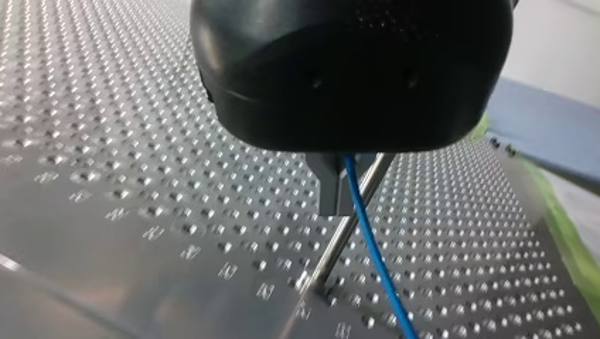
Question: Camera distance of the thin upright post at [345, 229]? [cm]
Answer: About 20.2 cm.

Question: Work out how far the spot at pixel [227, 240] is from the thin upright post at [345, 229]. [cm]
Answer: 6.3 cm

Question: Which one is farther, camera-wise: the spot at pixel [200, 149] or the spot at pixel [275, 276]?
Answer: The spot at pixel [200, 149] is farther.

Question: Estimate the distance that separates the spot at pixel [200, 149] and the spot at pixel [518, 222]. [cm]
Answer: They're about 32.0 cm apart.

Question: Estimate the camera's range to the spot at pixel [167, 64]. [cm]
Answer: The depth is 43.5 cm.

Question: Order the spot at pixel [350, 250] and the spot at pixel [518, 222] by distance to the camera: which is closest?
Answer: It's the spot at pixel [350, 250].

